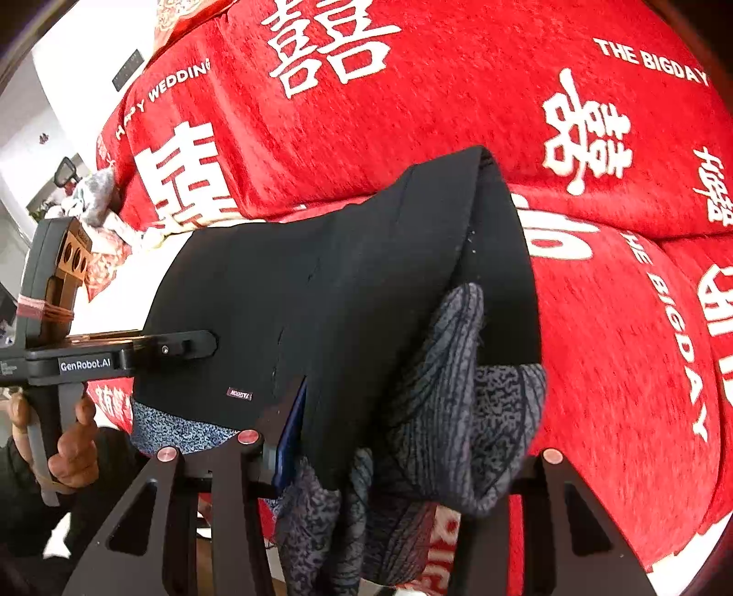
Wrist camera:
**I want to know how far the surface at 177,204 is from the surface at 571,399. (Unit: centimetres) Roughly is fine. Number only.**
89

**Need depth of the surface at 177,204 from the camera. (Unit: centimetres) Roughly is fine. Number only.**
61

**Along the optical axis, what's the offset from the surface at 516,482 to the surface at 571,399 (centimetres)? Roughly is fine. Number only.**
12

